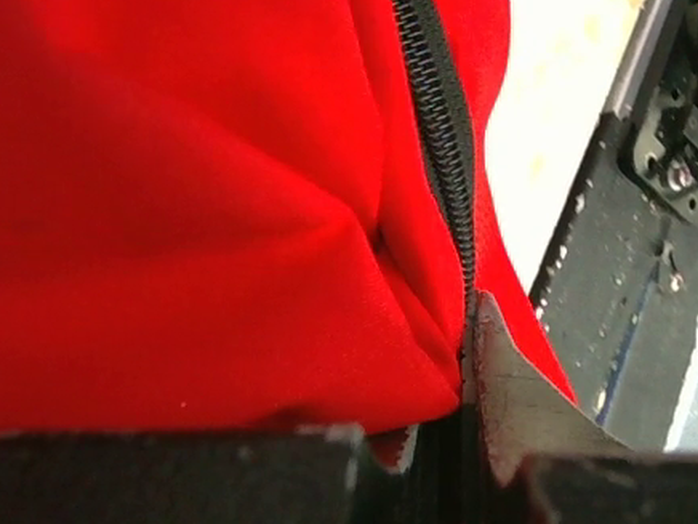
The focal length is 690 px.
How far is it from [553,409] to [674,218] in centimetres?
28.6

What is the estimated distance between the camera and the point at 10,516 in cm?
3.5

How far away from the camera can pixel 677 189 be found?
323 mm

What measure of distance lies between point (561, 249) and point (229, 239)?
253 mm

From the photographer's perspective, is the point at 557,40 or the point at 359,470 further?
the point at 557,40

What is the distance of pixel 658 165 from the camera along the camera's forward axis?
1.033 feet

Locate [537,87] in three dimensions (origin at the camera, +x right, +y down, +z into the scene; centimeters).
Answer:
(8.0, -7.4, 28.4)

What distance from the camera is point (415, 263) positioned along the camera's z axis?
0.289 feet

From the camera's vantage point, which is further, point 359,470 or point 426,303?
point 426,303

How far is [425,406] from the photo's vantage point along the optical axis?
0.277ft

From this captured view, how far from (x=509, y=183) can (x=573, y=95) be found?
0.186 ft

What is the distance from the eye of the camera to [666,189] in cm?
32.1

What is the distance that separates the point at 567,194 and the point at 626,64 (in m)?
0.076

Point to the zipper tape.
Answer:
(437, 108)

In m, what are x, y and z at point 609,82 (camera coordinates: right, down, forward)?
(0.123, -0.085, 0.309)

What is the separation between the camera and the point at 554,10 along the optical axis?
0.942ft

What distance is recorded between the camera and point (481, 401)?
0.288 feet
